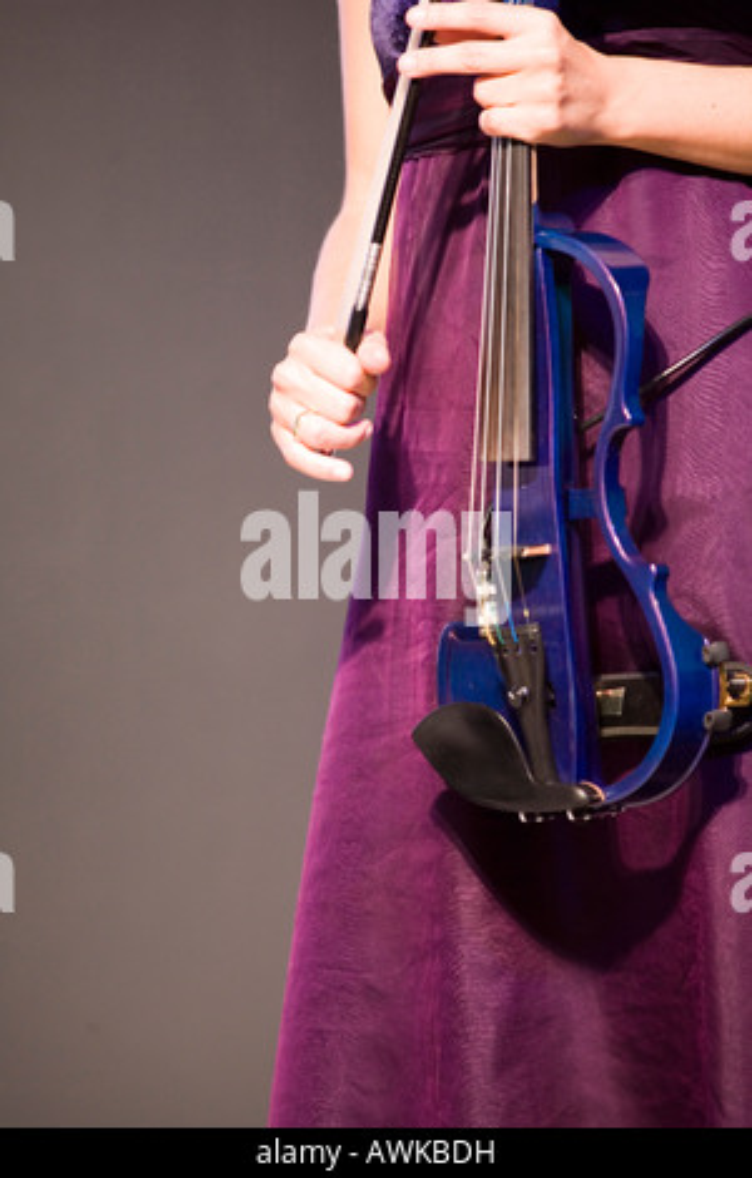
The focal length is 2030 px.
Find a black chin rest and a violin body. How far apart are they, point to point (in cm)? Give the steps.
Black chin rest: pixel (492, 763), depth ≈ 120.0 cm
Violin body: pixel (545, 657), depth ≈ 121.2 cm
Offset in the image plane ≈ 7.0 cm
Depth offset = 121.2 − 120.0 = 1.2 cm
Distance = √(offset in the image plane² + depth offset²) = √(7.0² + 1.2²) = 7.1 cm
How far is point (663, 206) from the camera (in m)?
1.27
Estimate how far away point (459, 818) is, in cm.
127.4
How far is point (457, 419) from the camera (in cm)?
132.3
